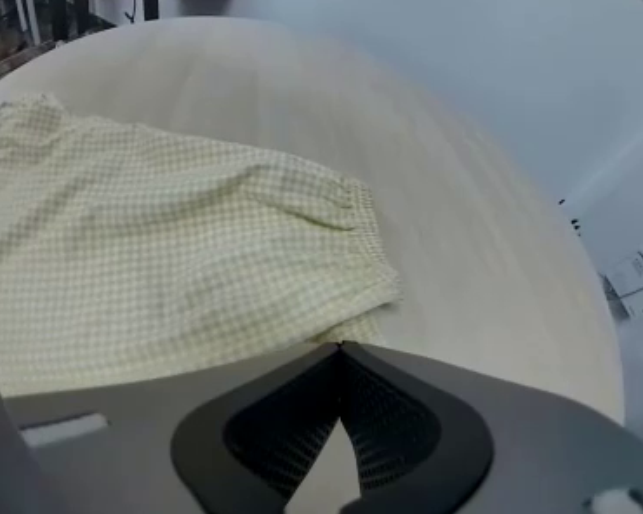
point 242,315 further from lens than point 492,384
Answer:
Yes
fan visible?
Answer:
No
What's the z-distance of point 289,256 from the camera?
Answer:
The depth is 17.4 centimeters.
